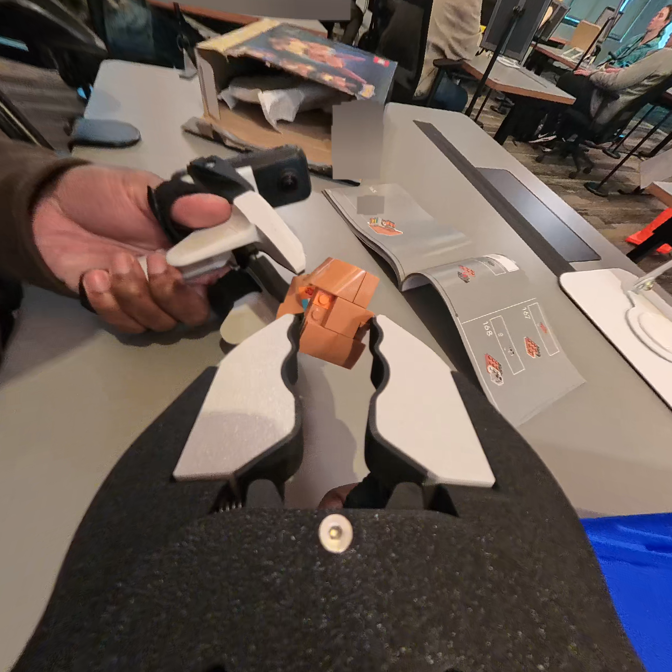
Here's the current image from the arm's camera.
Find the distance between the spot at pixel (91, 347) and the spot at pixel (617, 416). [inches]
Approximately 17.8 in.
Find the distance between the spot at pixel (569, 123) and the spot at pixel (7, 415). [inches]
Approximately 178.9 in.
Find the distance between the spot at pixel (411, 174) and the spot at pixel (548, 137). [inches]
Approximately 167.3 in.
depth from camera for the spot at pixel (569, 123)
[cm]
Approximately 300.7 cm.
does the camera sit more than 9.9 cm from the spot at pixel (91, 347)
Yes.
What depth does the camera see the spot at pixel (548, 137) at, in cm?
Approximately 331.6 cm.
